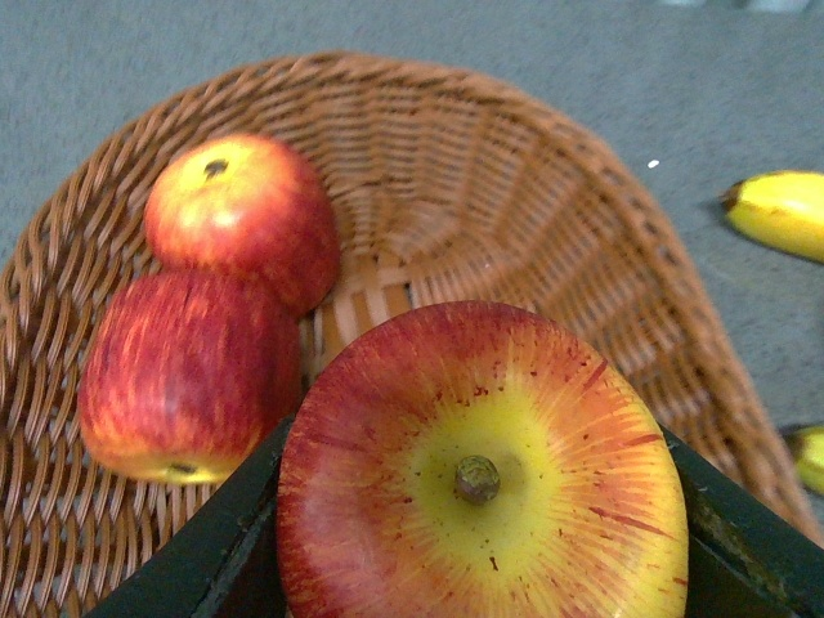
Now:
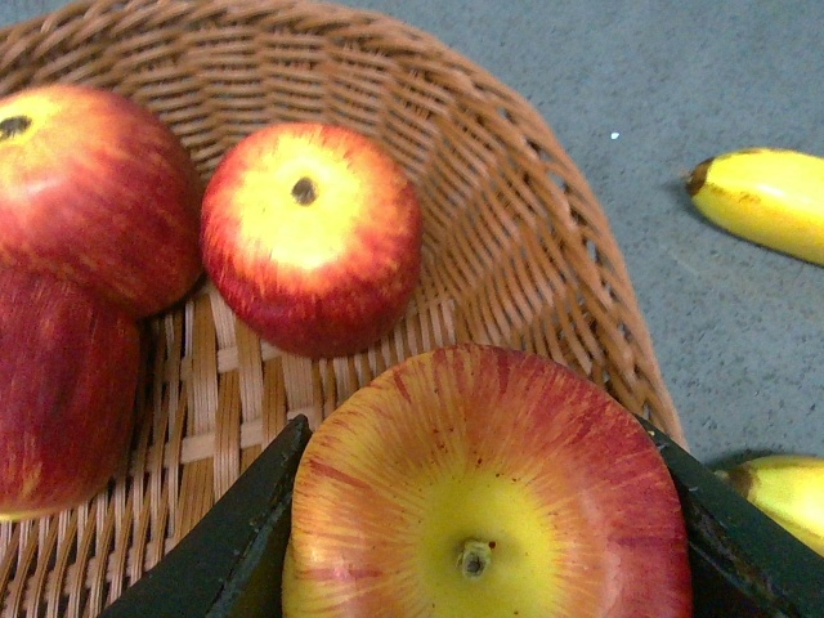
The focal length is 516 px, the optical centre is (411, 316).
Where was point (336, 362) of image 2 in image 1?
hidden
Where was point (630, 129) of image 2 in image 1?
[666, 158]
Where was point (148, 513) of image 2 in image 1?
hidden
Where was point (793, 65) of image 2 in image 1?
[802, 98]
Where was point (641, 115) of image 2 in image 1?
[674, 145]
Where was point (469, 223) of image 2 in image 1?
[550, 238]
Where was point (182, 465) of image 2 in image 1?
hidden
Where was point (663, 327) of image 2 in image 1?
hidden
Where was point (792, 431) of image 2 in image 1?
out of view
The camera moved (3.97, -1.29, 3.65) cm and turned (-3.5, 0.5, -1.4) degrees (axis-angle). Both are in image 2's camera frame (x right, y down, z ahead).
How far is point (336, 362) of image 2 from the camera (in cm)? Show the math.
Same point in image 1: hidden, so can't triangulate
Depth ≈ 18.9 cm
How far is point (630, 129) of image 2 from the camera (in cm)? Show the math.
Same point in image 1: (666, 158)
Lens distortion: small
With the camera's turn undone = (666, 158) rotated by (3.5, -0.5, 1.4) degrees = (670, 130)
Disparity in x = 670 − 630 = 40 px
Pixels from centre = 670 − 411 = 259 px
Depth = (focal length × move right − pixels from centre × move ahead) / disparity = (516 × 3.97 − 259 × 3.65) / 40 = (2048.52 − 945.35) / 40 = 1103.17 / 40 = 27.6 cm
